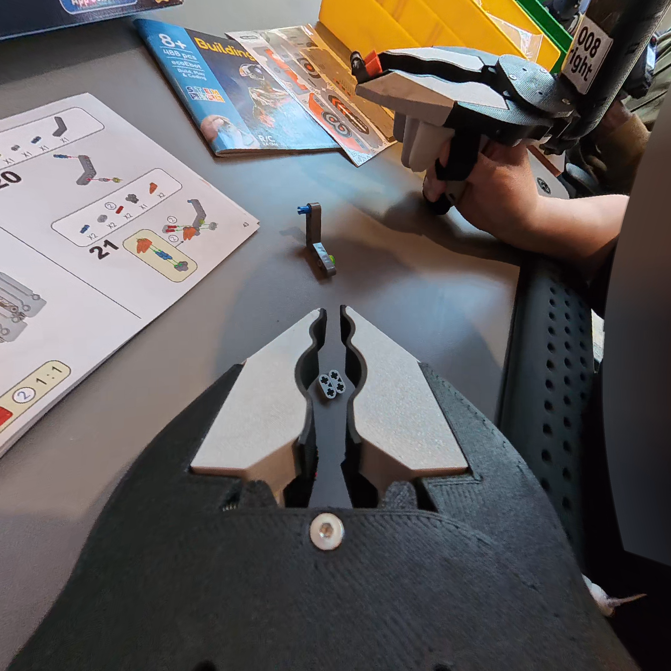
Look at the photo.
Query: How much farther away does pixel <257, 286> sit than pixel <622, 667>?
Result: 5.5 inches.
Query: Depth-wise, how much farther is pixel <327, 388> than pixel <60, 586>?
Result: 2.7 inches.
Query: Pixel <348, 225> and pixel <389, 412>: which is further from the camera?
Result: Pixel <348, 225>.
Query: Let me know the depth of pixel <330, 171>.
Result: 9.9 inches.
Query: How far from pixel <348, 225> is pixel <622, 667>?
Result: 9.5 inches.
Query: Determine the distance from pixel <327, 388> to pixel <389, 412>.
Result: 3.7 inches.
